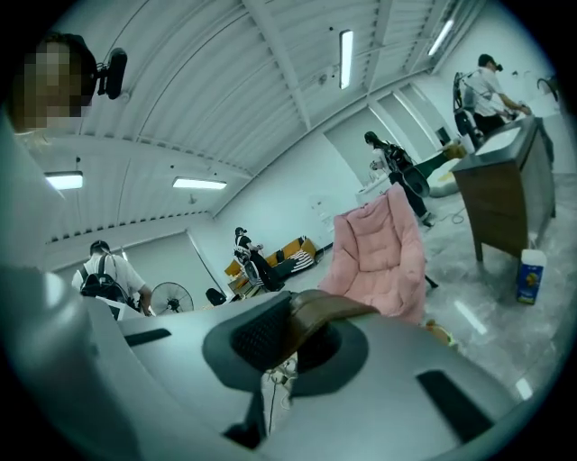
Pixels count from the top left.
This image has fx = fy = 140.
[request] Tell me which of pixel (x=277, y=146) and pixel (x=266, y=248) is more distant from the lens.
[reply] pixel (x=266, y=248)
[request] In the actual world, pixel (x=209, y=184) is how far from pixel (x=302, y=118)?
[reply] 2.33 m
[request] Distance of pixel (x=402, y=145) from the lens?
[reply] 2.46 m
